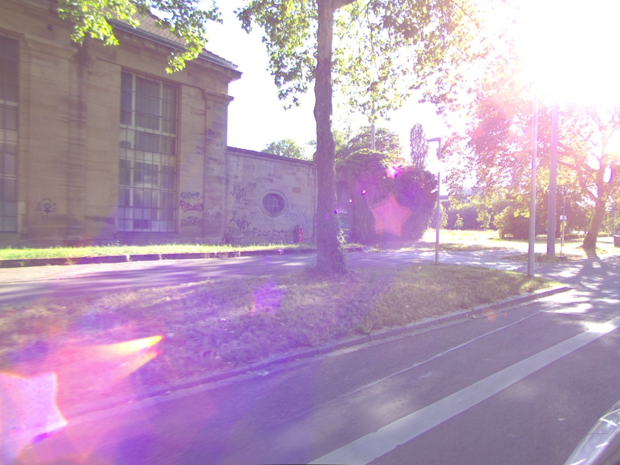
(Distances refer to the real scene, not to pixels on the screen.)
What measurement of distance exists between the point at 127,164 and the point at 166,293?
33.2 feet

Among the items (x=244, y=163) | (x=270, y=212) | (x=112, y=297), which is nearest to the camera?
(x=112, y=297)

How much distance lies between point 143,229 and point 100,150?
3.40 meters

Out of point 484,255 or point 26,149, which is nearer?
point 26,149

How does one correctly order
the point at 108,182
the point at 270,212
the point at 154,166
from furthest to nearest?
the point at 270,212, the point at 154,166, the point at 108,182

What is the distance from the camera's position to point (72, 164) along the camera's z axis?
1351cm

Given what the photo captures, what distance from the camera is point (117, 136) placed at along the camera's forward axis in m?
14.6

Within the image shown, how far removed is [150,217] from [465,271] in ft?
40.2

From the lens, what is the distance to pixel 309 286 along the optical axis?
7.86 m

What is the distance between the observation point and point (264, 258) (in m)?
14.2

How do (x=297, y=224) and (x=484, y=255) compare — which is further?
(x=297, y=224)

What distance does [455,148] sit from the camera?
32067mm

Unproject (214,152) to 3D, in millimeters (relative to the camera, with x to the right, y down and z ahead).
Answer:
(-4358, -3538, 17468)

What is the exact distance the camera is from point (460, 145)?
35.1 meters

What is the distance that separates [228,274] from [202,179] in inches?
320

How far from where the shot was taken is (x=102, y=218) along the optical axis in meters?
14.3

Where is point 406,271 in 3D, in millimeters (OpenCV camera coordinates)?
(2799, 1076, 11262)

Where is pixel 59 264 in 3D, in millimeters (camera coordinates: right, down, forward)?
(-6855, 838, 10427)

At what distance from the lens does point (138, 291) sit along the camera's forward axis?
23.8 feet

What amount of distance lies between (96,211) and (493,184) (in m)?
30.5

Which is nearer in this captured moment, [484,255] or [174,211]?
[174,211]

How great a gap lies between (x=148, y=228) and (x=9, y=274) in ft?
24.1

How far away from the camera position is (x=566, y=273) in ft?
48.2
